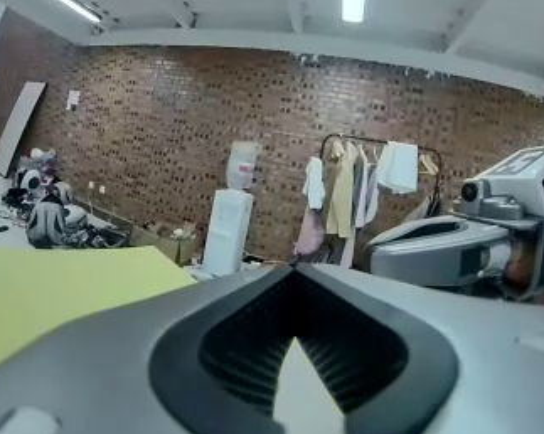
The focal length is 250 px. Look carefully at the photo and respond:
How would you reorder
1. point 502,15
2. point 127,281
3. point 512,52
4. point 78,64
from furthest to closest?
point 78,64
point 512,52
point 502,15
point 127,281

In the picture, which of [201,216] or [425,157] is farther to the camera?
[201,216]

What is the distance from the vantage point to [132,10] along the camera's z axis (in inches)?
101.71

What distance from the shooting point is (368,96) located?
7.530 feet

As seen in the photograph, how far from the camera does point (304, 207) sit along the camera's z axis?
8.510ft

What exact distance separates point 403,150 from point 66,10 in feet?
16.43

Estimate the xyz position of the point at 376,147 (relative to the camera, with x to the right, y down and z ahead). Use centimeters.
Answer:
(87.2, -55.1, 196.7)

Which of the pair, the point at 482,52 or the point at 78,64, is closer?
the point at 482,52

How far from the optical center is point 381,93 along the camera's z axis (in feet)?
7.42

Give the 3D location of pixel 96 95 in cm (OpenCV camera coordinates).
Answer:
(-263.3, -163.6, 305.7)

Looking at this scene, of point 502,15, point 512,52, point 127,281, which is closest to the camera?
point 127,281

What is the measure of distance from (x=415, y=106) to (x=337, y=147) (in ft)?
3.60

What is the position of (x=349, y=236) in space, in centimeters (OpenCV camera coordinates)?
(60.7, 16.7, 201.7)

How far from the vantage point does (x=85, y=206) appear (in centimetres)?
323.1

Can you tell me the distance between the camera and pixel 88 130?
3121 mm

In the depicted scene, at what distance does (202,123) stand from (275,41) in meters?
1.28

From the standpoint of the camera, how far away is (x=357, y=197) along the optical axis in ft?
6.06

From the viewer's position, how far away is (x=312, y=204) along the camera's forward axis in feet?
6.77

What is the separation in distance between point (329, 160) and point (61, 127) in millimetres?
4110

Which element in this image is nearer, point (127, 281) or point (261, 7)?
point (127, 281)

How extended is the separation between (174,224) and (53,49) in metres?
4.30

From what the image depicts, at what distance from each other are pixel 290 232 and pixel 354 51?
81.36 inches

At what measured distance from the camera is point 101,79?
3022 mm
